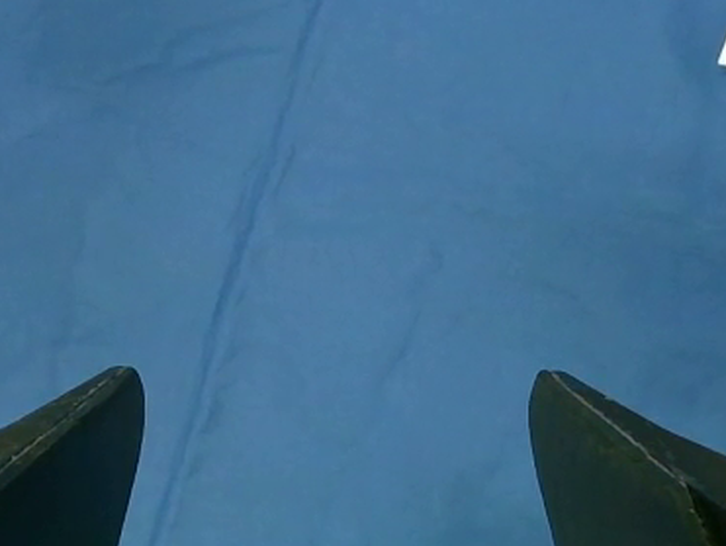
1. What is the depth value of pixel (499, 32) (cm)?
about 37.7 cm
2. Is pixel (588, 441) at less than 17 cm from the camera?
yep
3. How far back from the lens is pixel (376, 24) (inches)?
about 15.6 in
